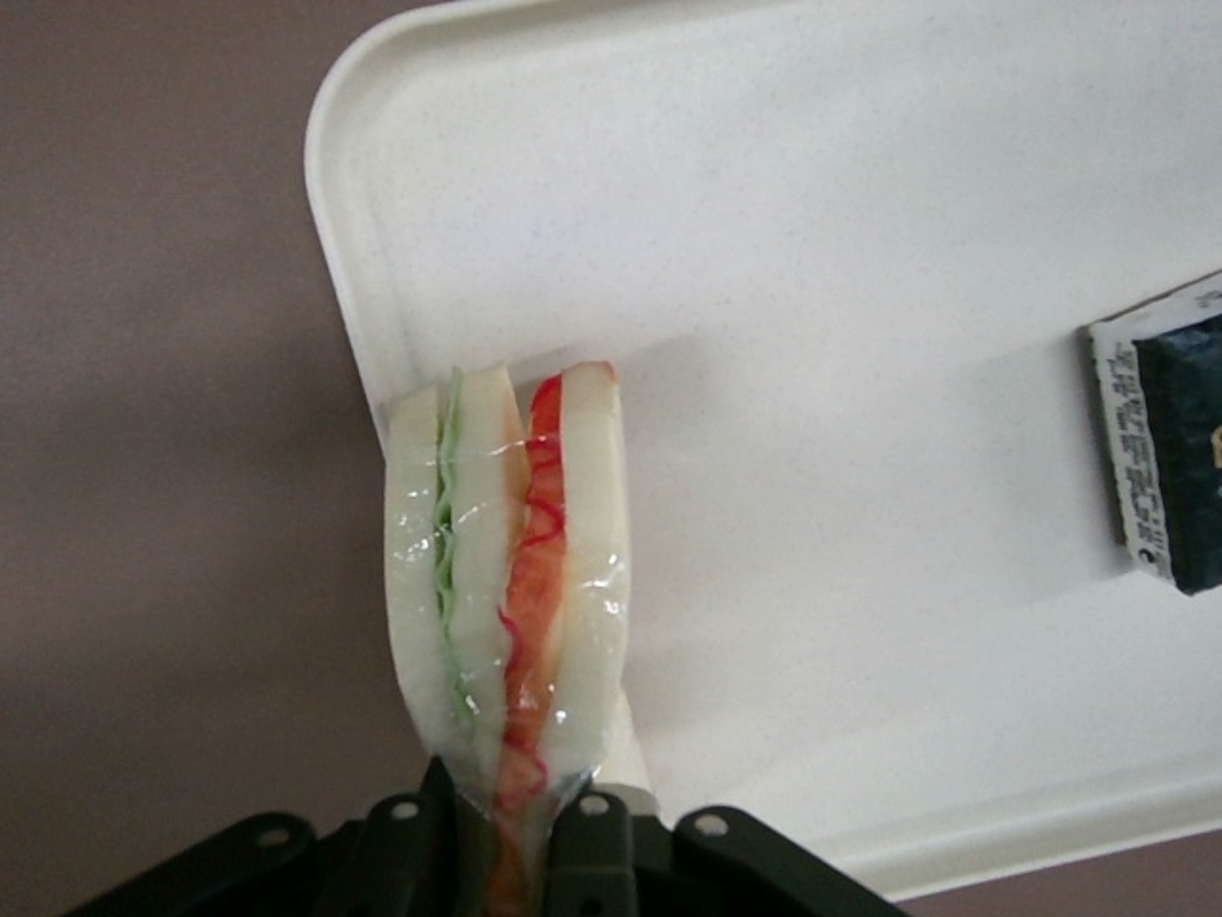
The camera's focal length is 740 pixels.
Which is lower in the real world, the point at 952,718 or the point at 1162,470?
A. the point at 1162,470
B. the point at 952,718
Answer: B.
